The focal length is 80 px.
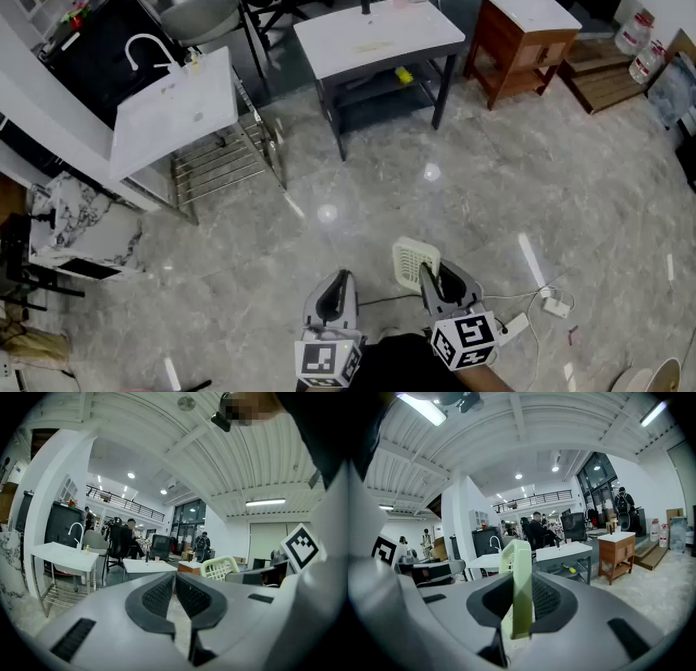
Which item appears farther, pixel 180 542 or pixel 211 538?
pixel 180 542

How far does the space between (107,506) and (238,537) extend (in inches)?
330.12

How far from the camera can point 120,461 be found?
12.939 feet

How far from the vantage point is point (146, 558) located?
123.5cm

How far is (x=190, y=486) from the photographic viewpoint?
198.4 centimetres

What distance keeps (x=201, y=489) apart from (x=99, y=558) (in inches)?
138.72

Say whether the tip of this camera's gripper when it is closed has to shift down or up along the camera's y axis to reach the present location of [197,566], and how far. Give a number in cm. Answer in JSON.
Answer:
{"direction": "down", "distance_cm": 71.9}

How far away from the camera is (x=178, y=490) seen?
21.203ft

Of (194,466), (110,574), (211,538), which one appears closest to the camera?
(110,574)

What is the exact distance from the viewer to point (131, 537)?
166.2cm

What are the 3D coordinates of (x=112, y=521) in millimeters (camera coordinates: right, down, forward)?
(-1347, -219, 1539)

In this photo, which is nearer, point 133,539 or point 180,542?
point 133,539

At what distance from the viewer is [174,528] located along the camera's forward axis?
23.614ft

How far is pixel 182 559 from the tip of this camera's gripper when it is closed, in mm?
4887

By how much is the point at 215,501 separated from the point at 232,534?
2.163m

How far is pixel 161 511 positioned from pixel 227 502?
637.7cm

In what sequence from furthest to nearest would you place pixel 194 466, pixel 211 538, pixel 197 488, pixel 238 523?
pixel 211 538 → pixel 238 523 → pixel 197 488 → pixel 194 466

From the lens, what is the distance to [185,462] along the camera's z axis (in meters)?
1.488

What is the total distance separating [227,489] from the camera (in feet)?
6.802

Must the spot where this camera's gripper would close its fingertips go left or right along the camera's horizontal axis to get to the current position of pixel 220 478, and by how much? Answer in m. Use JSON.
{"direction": "right", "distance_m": 1.188}

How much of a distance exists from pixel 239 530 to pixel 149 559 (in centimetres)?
406.2

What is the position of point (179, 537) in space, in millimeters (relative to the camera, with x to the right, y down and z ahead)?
(400, 503, 6496)

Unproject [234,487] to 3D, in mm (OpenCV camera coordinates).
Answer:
(1691, -1238, 1855)

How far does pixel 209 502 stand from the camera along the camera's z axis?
8.270 ft

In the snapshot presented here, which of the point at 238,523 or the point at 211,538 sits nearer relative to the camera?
the point at 238,523

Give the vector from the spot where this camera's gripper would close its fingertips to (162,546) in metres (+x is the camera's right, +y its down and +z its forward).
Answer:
(-0.293, 0.322, 1.834)

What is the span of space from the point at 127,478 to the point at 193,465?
6.207 m
